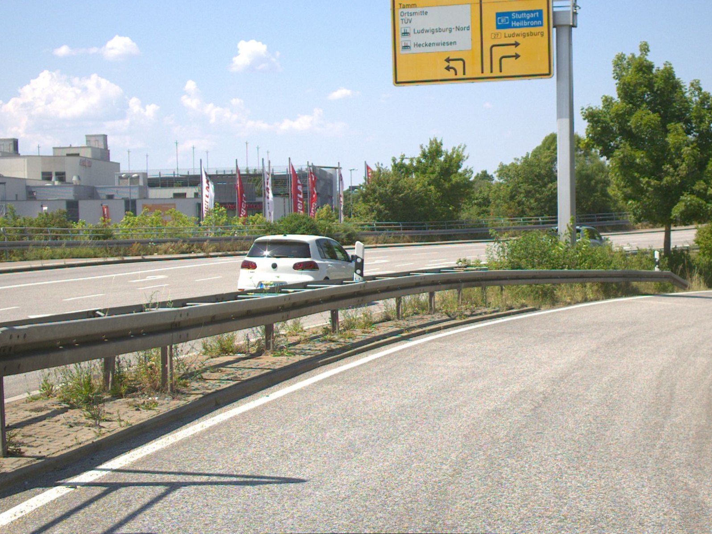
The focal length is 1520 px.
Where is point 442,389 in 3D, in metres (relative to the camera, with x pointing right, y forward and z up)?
(0.88, 15.59, -1.24)

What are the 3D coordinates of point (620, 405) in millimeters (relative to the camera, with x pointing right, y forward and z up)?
(2512, 14479, -1308)

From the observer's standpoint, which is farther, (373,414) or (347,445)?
(373,414)

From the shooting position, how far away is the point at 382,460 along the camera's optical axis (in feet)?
34.6

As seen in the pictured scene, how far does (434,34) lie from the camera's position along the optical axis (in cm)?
3974

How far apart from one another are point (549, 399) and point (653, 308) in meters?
19.3

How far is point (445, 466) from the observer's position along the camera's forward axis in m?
10.5

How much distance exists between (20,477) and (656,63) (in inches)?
1654

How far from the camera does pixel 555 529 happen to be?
26.9ft

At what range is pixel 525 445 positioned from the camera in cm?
1151

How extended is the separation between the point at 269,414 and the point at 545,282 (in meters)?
19.7

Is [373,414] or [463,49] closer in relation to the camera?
[373,414]

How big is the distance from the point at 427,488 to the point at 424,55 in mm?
31083

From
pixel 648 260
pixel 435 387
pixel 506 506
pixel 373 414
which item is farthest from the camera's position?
pixel 648 260

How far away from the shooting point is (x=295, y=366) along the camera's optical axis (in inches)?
662

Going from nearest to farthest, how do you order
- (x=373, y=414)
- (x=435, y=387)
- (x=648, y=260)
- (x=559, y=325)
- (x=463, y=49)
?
(x=373, y=414), (x=435, y=387), (x=559, y=325), (x=463, y=49), (x=648, y=260)

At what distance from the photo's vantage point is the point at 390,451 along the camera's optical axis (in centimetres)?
1104

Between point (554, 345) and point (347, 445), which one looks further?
point (554, 345)

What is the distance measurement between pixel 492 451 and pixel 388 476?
1543 millimetres

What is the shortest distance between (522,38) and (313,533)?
106ft

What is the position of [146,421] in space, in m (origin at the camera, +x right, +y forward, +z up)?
(-1.63, 11.88, -1.20)

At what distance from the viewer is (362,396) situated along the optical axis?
48.2 ft

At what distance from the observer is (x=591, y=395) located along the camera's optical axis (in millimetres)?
15341
